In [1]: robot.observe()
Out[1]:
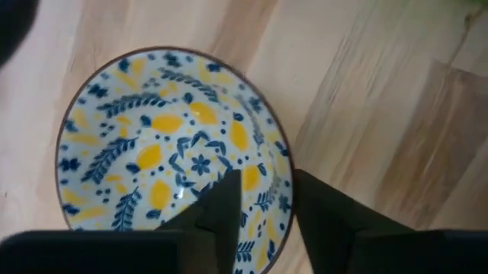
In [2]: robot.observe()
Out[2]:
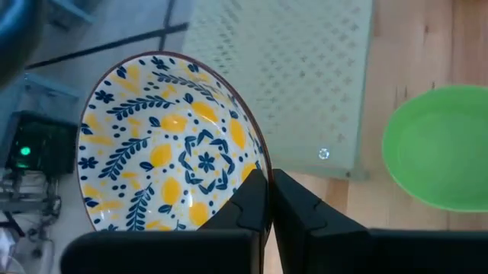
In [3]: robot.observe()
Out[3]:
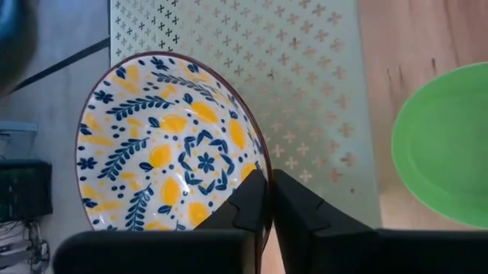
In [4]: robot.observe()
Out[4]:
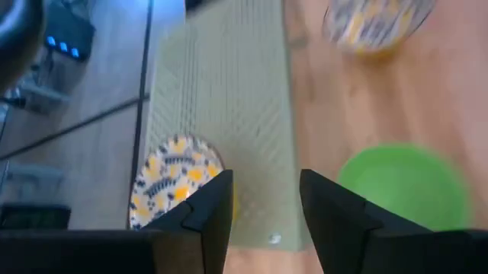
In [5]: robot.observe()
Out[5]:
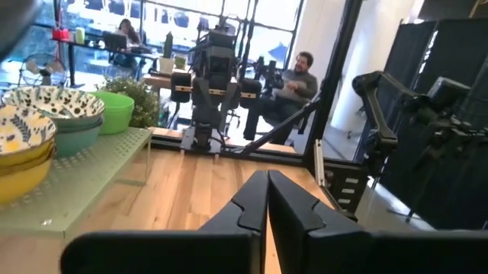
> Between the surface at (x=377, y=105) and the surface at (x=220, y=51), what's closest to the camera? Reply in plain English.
The closer one is the surface at (x=220, y=51).
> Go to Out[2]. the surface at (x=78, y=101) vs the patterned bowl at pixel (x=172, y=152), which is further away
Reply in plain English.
The more distant is the surface at (x=78, y=101).
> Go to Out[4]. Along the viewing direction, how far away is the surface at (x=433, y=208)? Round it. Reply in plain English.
The surface at (x=433, y=208) sits about 0.27 m away.
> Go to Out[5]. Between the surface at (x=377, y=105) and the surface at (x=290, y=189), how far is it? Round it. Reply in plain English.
Best guess: 0.94 m.
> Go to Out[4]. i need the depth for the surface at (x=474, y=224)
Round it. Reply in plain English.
Its depth is about 0.25 m.
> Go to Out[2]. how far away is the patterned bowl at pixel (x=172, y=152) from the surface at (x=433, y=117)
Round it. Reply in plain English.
0.28 m or so.
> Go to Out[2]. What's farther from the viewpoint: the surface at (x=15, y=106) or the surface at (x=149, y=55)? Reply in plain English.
I think the surface at (x=15, y=106).
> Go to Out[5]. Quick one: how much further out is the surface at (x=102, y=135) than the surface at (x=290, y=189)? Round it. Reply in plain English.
It's 0.38 m farther away.
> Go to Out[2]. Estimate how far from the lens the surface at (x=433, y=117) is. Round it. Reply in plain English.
Maybe 0.27 m.
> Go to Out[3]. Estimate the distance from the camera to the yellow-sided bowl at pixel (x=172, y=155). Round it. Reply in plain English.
It's about 0.16 m away.
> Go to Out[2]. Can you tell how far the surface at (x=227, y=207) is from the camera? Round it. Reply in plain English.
About 0.07 m from the camera.
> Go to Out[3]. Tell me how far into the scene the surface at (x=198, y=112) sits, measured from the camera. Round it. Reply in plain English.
The camera is 0.14 m from the surface at (x=198, y=112).
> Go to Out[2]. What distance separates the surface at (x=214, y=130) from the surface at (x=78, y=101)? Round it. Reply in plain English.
Approximately 2.67 m.
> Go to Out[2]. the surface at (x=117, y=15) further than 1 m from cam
Yes.
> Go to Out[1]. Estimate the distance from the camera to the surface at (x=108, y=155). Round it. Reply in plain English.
Somewhere near 0.14 m.
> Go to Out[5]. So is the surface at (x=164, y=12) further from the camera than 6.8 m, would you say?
No.
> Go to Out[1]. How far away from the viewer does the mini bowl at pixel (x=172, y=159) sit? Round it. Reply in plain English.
Roughly 0.15 m from the viewpoint.
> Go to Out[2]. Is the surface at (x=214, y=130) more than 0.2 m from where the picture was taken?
No.
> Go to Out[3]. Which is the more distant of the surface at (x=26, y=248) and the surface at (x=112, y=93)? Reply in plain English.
That's the surface at (x=26, y=248).
